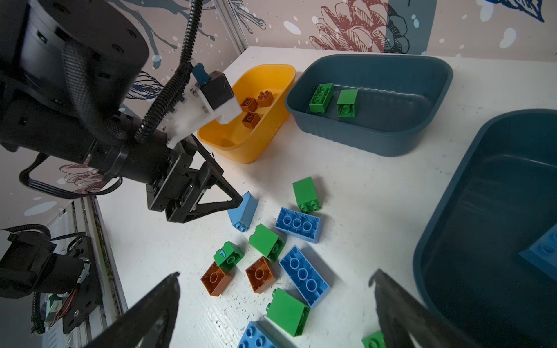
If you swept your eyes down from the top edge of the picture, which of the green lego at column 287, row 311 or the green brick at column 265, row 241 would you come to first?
the green brick

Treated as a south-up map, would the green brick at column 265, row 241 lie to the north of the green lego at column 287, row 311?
no

